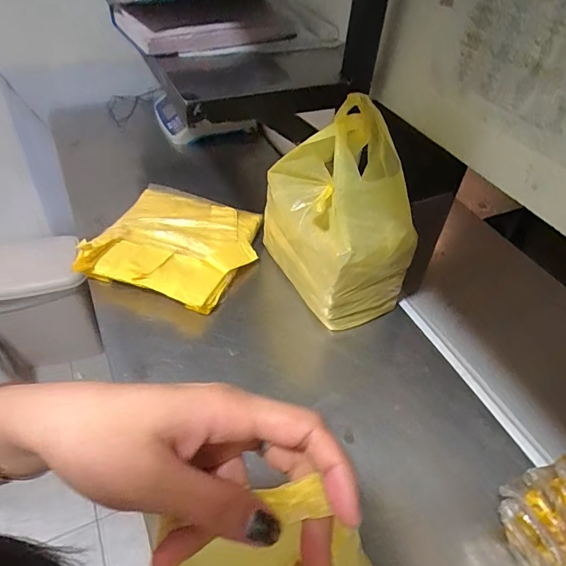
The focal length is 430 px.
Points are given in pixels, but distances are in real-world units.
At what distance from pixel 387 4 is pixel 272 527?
64.2 centimetres

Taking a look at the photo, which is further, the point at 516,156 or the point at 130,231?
the point at 130,231

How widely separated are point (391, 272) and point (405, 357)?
0.459 feet

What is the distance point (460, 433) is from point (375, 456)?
0.12 meters

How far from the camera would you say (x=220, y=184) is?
4.253 feet

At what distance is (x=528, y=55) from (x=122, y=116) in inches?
39.24

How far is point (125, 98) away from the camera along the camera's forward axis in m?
1.09

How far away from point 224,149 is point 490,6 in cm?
75.6

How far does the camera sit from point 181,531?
0.18 m

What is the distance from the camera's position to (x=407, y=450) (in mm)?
565

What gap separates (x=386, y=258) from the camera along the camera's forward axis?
59.9 cm

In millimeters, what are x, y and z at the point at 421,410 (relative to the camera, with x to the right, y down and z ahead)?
(198, 182, 609)

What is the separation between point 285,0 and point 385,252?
54.6 cm

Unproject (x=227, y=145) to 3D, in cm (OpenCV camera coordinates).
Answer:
(-14.3, -35.8, 110.9)

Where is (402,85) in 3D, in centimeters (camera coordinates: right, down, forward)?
(18.4, -30.5, 65.9)

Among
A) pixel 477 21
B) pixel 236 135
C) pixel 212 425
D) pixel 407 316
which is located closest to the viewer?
pixel 212 425

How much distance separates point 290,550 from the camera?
0.45m

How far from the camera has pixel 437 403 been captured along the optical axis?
61.5cm

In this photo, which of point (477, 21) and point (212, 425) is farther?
point (477, 21)

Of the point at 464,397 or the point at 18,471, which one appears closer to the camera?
the point at 18,471

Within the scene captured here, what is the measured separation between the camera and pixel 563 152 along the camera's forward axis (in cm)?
46.3

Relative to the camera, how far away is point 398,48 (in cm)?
62.2

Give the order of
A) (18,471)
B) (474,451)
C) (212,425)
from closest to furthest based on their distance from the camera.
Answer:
(212,425), (18,471), (474,451)
